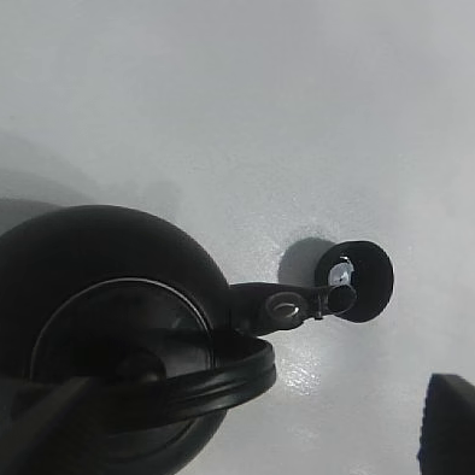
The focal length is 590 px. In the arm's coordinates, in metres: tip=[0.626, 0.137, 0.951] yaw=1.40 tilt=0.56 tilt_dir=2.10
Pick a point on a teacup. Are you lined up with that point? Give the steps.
Teacup: pixel (359, 281)
Spot straight below the gripper: (122, 342)
Gap right in the image ~ 0.163 m
Gap up in the image ~ 0.018 m
Image right, in the arm's axes = (cos(yaw), sin(yaw)) = (cos(1.40), sin(1.40)) = (0.170, 0.985)
Image up, in the arm's axes = (-sin(yaw), cos(yaw)) = (-0.985, 0.170)
Move = gap right * image right + gap up * image up = 0.163 * (0.170, 0.985) + 0.018 * (-0.985, 0.170) = (0.010, 0.164) m
New position = tip + move = (0.626, 0.137) + (0.010, 0.164) = (0.636, 0.301) m
Distance to move = sqrt(0.010**2 + 0.164**2) = 0.164 m
Lined up (within 0.02 m)? 0.164 >= 0.02, so no
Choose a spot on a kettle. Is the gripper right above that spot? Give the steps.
Kettle: pixel (83, 350)
Spot straight below the gripper: (122, 342)
Gap right in the image ~ -0.014 m
Gap up in the image ~ -0.002 m
Image right, in the arm's axes = (cos(yaw), sin(yaw)) = (cos(1.40), sin(1.40)) = (0.170, 0.985)
Image up, in the arm's axes = (-sin(yaw), cos(yaw)) = (-0.985, 0.170)
Move = gap right * image right + gap up * image up = -0.014 * (0.170, 0.985) + (-0.002) * (-0.985, 0.170) = (0.000, -0.014) m
New position = tip + move = (0.626, 0.137) + (0.000, -0.014) = (0.626, 0.123) m
Distance to move = sqrt(0.000**2 + (-0.014)**2) = 0.014 m
Lined up (within 0.02 m)? 0.014 < 0.02, so yes
